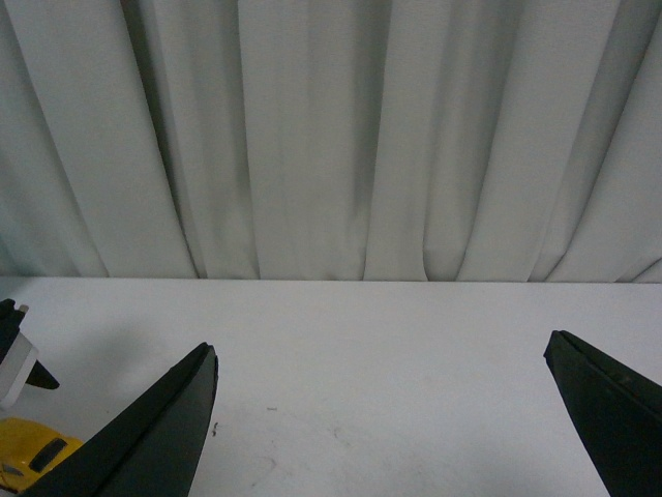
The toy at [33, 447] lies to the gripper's left.
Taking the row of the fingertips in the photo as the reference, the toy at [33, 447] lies below it.
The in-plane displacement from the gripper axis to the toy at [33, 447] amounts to 23.5 centimetres left and 21.3 centimetres down.
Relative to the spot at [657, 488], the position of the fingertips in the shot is higher.
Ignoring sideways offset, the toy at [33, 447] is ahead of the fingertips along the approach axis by 11.8 centimetres.
